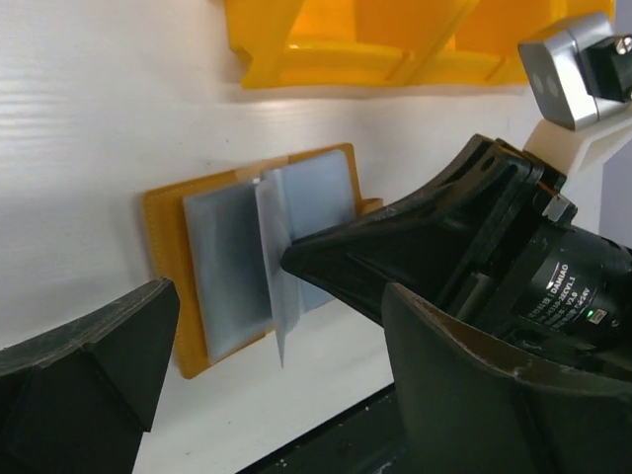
Between the bright orange three-compartment tray at (380, 59) and the tan-orange card holder at (163, 237), the one more in the foreground is the tan-orange card holder.
Between the spot at (416, 134) and the spot at (215, 393), the one more in the foreground is the spot at (215, 393).
Between the spot at (308, 93) and the grey credit card at (227, 262), the one more in the foreground is the grey credit card at (227, 262).
Between the spot at (574, 361) and the spot at (409, 117), the one more in the foreground is the spot at (574, 361).
Between the spot at (279, 179) and the spot at (516, 112), the one more in the foreground is the spot at (279, 179).
